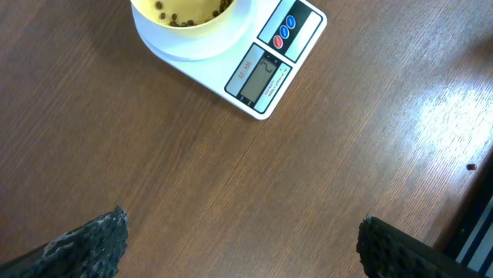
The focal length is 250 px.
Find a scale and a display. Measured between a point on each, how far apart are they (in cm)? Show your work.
Scale: at (243, 61), depth ~ 29.4 cm
Display: at (266, 69), depth ~ 29.6 cm
Gap across the image ~ 2.8 cm
Depth gap = 29.6 - 29.4 = 0.2 cm
Total distance = sqrt(gap across the image**2 + depth gap**2) = sqrt(2.8**2 + 0.2**2) = 2.8 cm
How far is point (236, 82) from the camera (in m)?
0.29
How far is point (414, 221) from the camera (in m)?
0.29
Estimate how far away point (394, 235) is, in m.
0.08
